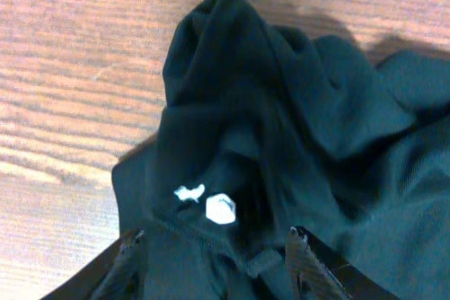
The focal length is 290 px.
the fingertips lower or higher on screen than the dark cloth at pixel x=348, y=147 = lower
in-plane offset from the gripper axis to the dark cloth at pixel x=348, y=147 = 0.09 meters to the right, 0.02 meters down
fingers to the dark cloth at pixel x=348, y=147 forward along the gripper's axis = 0.10 meters
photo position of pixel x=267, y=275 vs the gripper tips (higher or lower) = lower
